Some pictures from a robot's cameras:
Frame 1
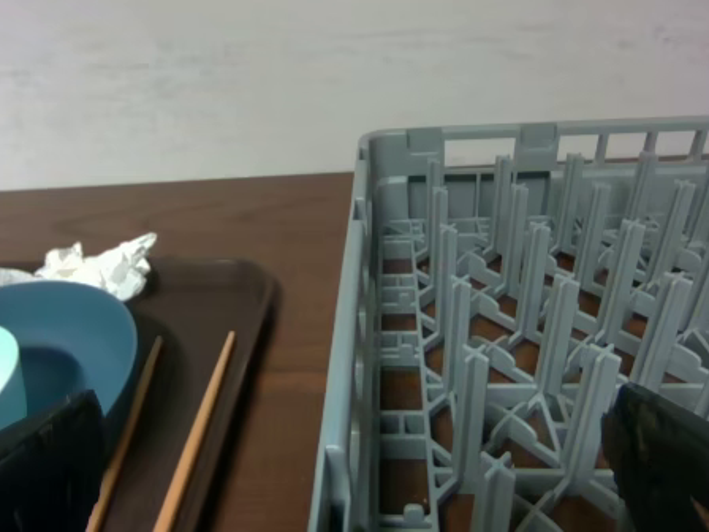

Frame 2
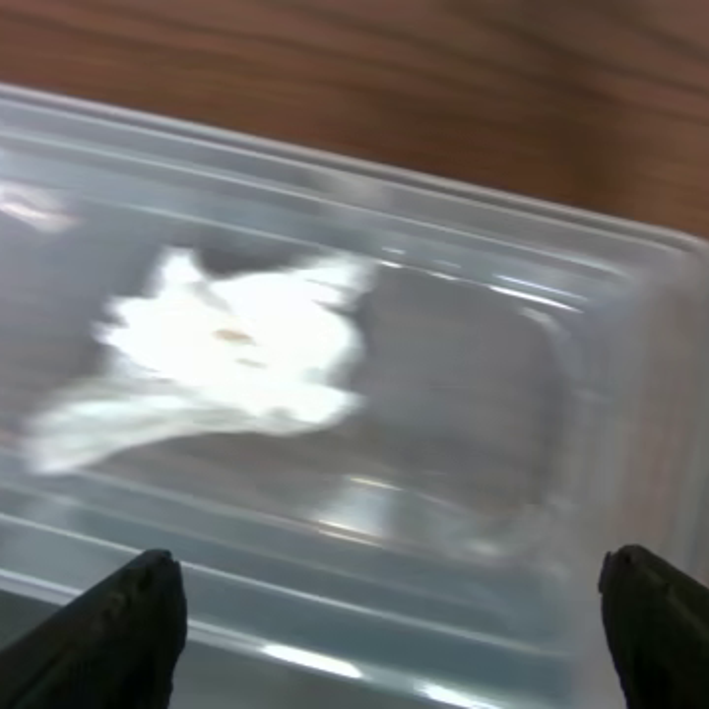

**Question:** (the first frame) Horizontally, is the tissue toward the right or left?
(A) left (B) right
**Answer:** A

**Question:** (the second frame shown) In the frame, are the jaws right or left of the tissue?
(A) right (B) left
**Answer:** A

